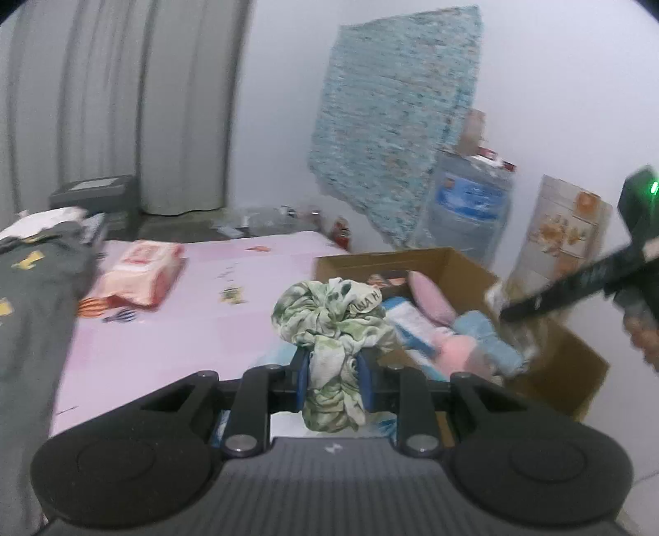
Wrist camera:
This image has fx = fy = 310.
How far away does the cardboard box at <437, 258> sit from the point where this was shot?
[1] 132 centimetres
[2] 37 centimetres
[3] 86 centimetres
[4] 57 centimetres
[4]
Looking at this photo, is the pink-and-white wipes pack at <140, 274> farther from the camera than the blue cloth at <396, 124>?
[1] No
[2] Yes
[1]
How far does the pink bedsheet at <165, 330> lie from the point of view of this shot?
[1] 20 centimetres
[2] 42 centimetres
[2]
